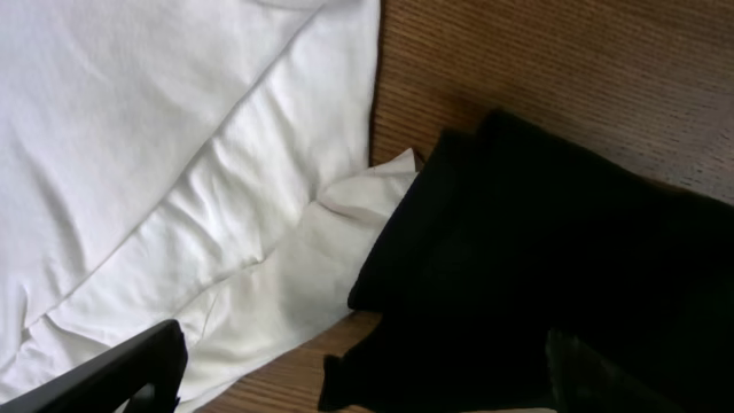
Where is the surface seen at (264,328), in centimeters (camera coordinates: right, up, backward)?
(-4.7, -5.5, -16.7)

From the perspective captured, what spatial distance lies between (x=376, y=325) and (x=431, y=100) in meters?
0.110

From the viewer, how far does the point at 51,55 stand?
0.120 metres

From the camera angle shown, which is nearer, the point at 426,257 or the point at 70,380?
the point at 70,380

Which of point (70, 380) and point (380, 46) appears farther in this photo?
point (380, 46)

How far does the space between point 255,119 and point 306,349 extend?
11.8cm

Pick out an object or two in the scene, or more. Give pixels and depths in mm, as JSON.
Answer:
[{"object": "white garment", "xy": [150, 173], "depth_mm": 140}]

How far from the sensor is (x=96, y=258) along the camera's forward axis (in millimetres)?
153

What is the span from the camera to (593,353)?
7.6 centimetres

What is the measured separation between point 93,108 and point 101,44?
2.2cm

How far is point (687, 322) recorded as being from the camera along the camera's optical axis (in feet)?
0.564

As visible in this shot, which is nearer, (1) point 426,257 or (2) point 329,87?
(2) point 329,87

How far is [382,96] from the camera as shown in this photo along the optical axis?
14.9cm

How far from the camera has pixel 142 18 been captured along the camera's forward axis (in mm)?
120

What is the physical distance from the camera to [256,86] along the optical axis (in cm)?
14.3

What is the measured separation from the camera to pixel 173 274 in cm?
16.6

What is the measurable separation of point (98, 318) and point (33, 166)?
73mm

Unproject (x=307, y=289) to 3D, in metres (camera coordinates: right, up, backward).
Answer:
(-0.027, -0.037, -0.167)
